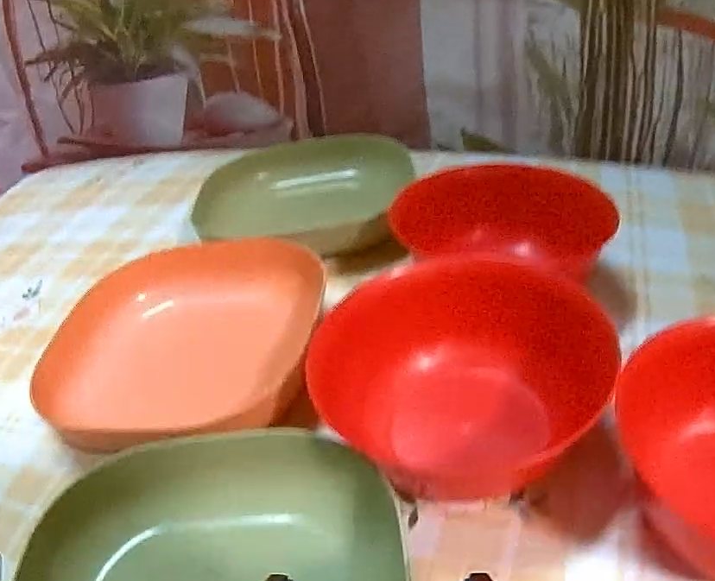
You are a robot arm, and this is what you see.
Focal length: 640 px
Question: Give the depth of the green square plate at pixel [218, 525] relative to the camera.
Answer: 24.1 centimetres

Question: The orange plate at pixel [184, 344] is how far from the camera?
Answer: 35.1 centimetres

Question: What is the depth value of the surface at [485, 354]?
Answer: 29.1 centimetres

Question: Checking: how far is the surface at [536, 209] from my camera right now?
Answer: 36.7 centimetres

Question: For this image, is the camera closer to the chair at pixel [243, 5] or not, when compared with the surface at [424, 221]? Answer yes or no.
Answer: no

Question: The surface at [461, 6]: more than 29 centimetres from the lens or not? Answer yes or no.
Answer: yes

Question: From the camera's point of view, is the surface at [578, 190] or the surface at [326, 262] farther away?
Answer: the surface at [326, 262]

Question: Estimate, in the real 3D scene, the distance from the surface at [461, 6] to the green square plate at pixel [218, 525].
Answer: 49.2 centimetres

